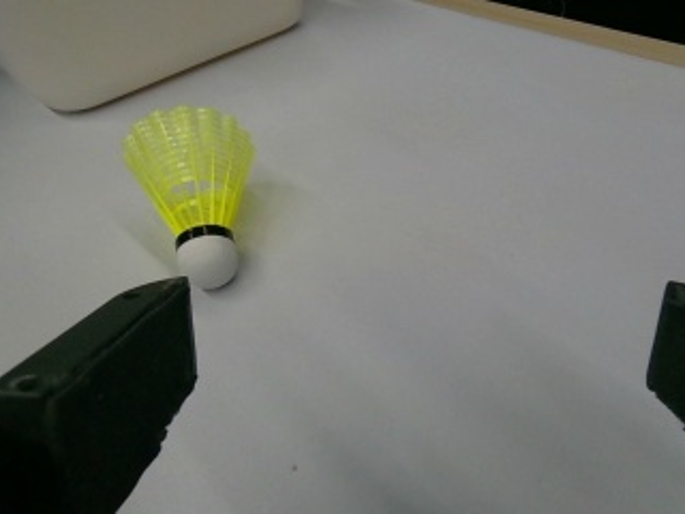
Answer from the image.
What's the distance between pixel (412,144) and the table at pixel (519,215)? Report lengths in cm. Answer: Roughly 8.8 cm in a straight line.
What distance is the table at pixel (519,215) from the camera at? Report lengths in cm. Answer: 23.0 cm, roughly.
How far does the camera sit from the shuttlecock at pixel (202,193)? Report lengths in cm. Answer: Maybe 22.2 cm.
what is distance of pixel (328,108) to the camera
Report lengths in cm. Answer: It's 33.1 cm away.
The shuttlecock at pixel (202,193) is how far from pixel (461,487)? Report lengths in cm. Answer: 16.5 cm or so.
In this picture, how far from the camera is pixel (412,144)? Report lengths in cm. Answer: About 28.7 cm from the camera.
